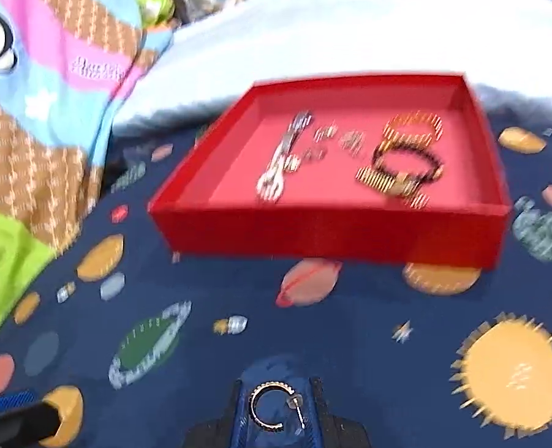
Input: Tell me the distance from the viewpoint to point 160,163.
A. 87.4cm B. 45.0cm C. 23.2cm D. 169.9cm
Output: B
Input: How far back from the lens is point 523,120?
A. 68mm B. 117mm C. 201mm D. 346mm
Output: D
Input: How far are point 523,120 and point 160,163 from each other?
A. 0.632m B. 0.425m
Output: B
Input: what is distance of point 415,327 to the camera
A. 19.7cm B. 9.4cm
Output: A
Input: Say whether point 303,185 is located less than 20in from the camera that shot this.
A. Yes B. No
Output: A
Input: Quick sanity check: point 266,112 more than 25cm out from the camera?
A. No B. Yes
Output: B
